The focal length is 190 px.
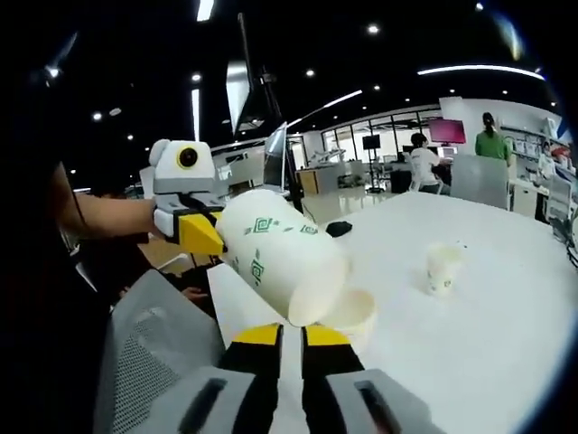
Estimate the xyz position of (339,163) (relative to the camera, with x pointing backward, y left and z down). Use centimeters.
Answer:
(-502.2, -140.0, -200.3)

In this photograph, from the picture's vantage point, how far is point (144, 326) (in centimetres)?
18.0

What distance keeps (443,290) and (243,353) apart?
35.1 cm

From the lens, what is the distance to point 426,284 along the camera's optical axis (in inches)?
11.92

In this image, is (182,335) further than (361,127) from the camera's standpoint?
No

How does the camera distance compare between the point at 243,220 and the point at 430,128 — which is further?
the point at 430,128

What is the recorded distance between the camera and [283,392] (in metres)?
0.183

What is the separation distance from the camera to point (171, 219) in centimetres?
14.2

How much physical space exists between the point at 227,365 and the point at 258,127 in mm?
6467

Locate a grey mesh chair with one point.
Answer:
(153, 334)

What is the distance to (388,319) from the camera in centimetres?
26.0

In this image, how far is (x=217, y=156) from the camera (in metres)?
5.410

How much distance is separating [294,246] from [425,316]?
29.4 centimetres

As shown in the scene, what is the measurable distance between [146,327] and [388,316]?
370 mm

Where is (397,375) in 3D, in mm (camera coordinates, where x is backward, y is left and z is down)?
(-164, -138, 181)

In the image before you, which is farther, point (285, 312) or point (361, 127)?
point (361, 127)

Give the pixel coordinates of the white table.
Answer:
[506, 306]

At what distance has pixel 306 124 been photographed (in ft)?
17.667

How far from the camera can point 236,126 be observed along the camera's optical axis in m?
0.789
